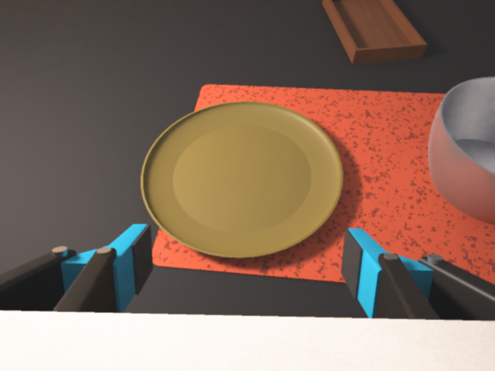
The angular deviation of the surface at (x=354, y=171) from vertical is 90°.
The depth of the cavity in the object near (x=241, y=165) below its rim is 9 mm.
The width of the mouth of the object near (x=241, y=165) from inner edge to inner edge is 157 mm.
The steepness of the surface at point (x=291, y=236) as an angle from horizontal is 21°.
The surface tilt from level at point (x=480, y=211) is 70°.
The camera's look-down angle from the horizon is 53°.
